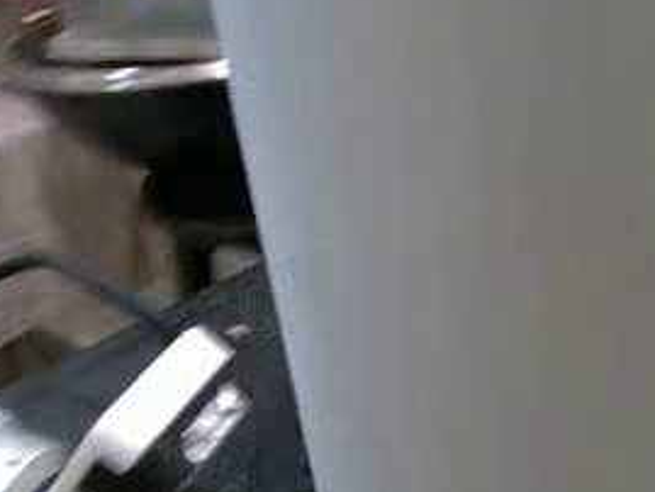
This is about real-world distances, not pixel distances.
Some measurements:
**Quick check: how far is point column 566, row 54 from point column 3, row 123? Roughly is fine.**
93 centimetres

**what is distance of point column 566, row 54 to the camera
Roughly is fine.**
4 centimetres

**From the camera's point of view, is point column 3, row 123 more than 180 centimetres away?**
no

